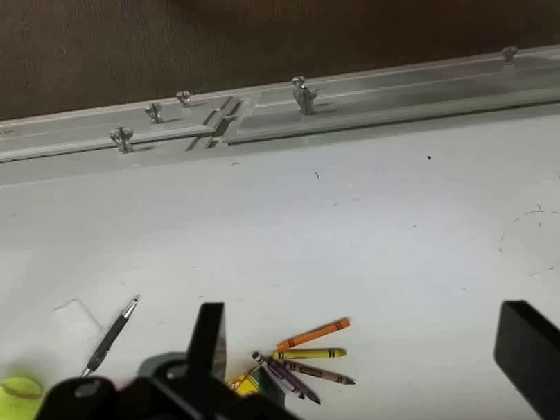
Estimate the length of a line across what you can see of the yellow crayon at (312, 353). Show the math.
Real size ≈ 8.8 cm
Opposite edges: (271, 355), (346, 352)
Size in pixels = sqrt((346 - 271)^2 + (355 - 352)^2) = 75 px
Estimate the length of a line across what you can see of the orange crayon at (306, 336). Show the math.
Real size ≈ 9.1 cm
Opposite edges: (276, 348), (349, 321)
Size in pixels = sqrt((349 - 276)^2 + (348 - 321)^2) = 78 px
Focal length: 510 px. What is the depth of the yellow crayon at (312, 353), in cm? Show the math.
Distance = focal length * real size / size in pixels = 510 * 8.8 / 75 = 59.8 cm
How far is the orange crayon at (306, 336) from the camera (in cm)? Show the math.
Distance = focal length * real size / size in pixels = 510 * 9.1 / 78 = 59.5 cm
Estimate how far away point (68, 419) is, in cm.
9.8
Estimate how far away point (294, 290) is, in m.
0.573
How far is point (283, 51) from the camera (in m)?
1.314
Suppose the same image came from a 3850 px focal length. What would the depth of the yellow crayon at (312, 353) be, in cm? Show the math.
Distance = focal length * real size / size in pixels = 3850 * 8.8 / 75 = 451.7 cm
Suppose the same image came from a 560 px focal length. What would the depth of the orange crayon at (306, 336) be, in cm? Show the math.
Distance = focal length * real size / size in pixels = 560 * 9.1 / 78 = 65.3 cm
